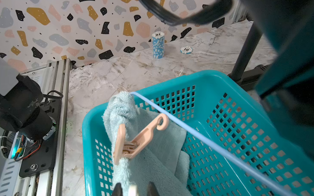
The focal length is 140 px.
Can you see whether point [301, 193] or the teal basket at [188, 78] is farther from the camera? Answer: The teal basket at [188, 78]
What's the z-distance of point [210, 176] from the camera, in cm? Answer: 26.6 cm
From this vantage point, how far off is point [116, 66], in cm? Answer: 49.1 cm
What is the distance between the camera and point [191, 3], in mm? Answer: 597 mm
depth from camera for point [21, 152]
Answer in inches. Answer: 11.3 in
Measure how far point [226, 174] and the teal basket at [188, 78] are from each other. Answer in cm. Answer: 17.2 cm
